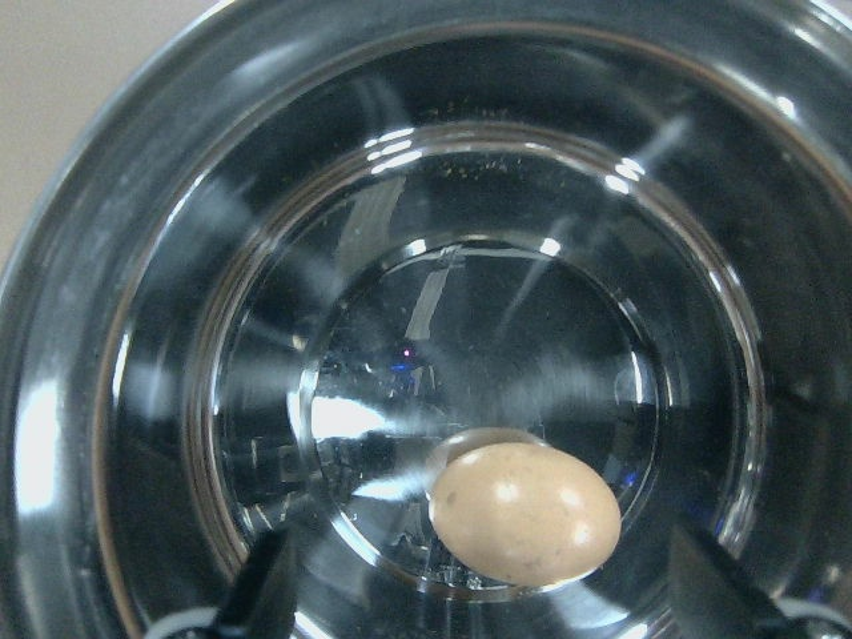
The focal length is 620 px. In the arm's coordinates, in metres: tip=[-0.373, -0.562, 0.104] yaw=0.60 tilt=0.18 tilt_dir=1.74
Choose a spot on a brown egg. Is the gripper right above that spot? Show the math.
Brown egg: at (525, 513)
Going straight down, the gripper lands at: (462, 514)
Gap right in the picture ≈ 0.018 m
Gap up in the picture ≈ 0.003 m
Picture right, in the arm's axes = (cos(yaw), sin(yaw)) = (cos(0.60), sin(0.60)) = (0.825, 0.565)
Picture up, in the arm's axes = (-sin(yaw), cos(yaw)) = (-0.565, 0.825)
Move = gap right × picture right + gap up × picture up = 0.018 × (0.825, 0.565) + 0.003 × (-0.565, 0.825) = (0.013, 0.013) m
Goal = tip + move = (-0.373, -0.562) + (0.013, 0.013) = (-0.360, -0.549) m
Length of the move = √(0.013² + 0.013²) = 0.018 m
Lined up (within 0.02 m)? 0.018 < 0.02, so yes
